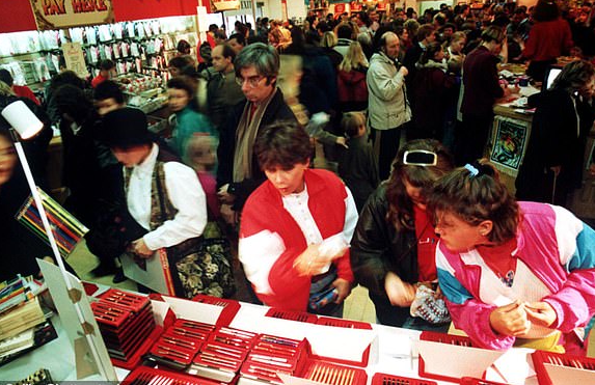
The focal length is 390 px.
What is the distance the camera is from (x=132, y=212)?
2.27 metres

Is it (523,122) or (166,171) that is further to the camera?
(523,122)

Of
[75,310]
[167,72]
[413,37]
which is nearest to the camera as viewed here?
[75,310]

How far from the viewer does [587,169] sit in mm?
3714

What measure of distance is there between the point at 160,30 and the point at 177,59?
3761mm

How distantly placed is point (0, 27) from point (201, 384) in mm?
3788

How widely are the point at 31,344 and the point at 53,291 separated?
0.61m

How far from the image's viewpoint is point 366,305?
3.00 metres

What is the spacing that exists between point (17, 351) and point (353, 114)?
2388mm

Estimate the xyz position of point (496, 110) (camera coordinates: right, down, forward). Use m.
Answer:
(2.16, -0.89, 4.23)

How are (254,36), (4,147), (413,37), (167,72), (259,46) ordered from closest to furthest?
(4,147), (259,46), (254,36), (413,37), (167,72)

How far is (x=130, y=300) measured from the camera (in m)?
1.68

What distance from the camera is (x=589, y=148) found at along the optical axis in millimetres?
3694

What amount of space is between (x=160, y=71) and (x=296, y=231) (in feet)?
21.0

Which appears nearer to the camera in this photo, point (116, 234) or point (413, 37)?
point (116, 234)

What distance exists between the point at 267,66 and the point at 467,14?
379 inches

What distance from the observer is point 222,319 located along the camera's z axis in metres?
1.71

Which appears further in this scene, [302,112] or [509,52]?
[509,52]

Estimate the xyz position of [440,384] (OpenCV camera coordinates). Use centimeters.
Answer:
(49, 66, 135)

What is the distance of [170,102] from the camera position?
275 centimetres

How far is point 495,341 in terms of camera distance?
55.5 inches

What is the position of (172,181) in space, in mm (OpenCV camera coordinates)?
(-697, -65, 2149)

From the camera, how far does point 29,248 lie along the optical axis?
6.71 feet
